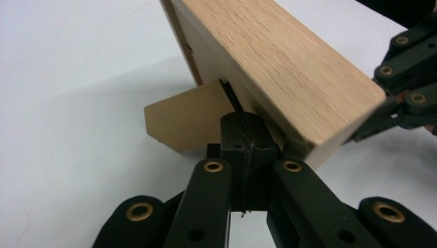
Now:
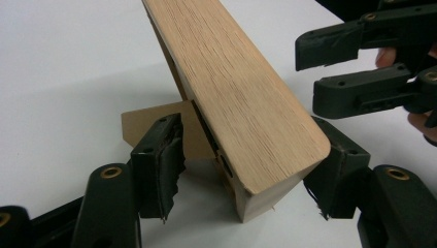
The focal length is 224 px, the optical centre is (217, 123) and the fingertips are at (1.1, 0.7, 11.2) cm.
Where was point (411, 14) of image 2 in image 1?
out of view
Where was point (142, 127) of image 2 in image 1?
[168, 117]
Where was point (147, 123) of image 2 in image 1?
[174, 112]
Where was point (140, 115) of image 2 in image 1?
[165, 105]
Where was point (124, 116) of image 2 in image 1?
[147, 109]
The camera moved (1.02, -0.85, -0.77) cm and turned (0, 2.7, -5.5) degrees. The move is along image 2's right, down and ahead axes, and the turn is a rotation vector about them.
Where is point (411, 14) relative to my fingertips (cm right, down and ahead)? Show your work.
Match in image 1: out of view, so can't triangulate
Depth ≈ 12.6 cm
Right of the camera = (x - centre x) * depth / focal length = (411 - 217) * 12.6 / 224 = 10.9 cm
Down from the camera = (y - centre y) * depth / focal length = (14 - 123) * 12.6 / 224 = -6.1 cm
Offset = (right, down, depth) - fingertips = (10.9, -6.1, 12.6) - (1.1, 0.7, 11.2) = (9.8, -6.8, 1.4) cm
Between the fingers? no
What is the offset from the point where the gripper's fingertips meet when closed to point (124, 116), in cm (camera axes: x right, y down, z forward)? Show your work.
Match in image 1: (147, 109)
Lens distortion: small
With the camera's turn undone = (147, 109) rotated by (0, -2.7, 5.5) degrees = (137, 102)
Parallax in y = 102 - 116 = -14 px
Pixels from centre = 102 - 123 = -21 px
Depth = (focal length * move down - pixels from centre * move ahead) / parallax = (224 * (-0.85) - (-21) * (-0.77)) / (-14) = (-190.4 - 16.17) / (-14) = -206.57 / (-14) = 14.8 cm
Right of the camera = (x - centre x) * depth / focal length = (124 - 217) * 14.8 / 224 = -6.1 cm
Down from the camera = (y - centre y) * depth / focal length = (116 - 123) * 14.8 / 224 = -0.5 cm
Offset = (right, down, depth) - fingertips = (-6.1, -0.5, 14.8) - (1.1, 0.7, 11.2) = (-7.2, -1.2, 3.6) cm
Between the fingers? no
